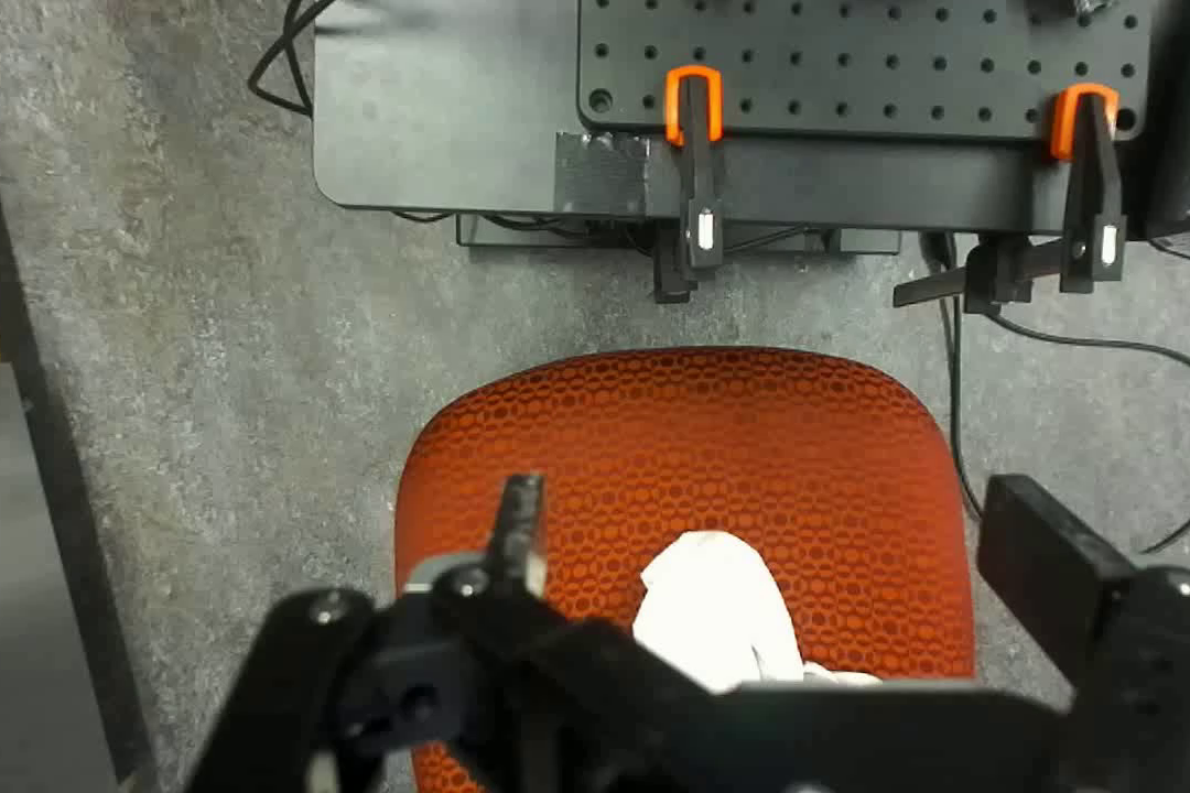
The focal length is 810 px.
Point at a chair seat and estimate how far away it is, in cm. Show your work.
Position in the image: (769, 444)
Opposite edges: (422, 431), (963, 539)
Size in the image = sqrt((963 - 422)**2 + (539 - 431)**2) = 552 px
Physical size ~ 50.5 cm
Depth = focal length * physical size / size in the image = 810 * 50.5 / 552 = 74.1 cm
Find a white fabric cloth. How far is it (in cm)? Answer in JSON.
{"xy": [711, 620], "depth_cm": 67.1}
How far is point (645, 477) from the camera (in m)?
0.74
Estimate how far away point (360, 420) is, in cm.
125.6
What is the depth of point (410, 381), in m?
1.26
